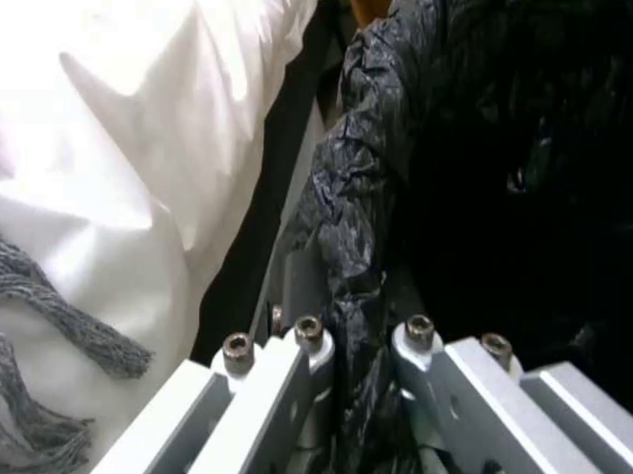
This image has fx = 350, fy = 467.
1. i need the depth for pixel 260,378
I'd say 3.2 in.
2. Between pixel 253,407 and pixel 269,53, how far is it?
The distance is about 18.3 in.
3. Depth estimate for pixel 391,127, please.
5.3 in.
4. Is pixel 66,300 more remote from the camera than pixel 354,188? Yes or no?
yes
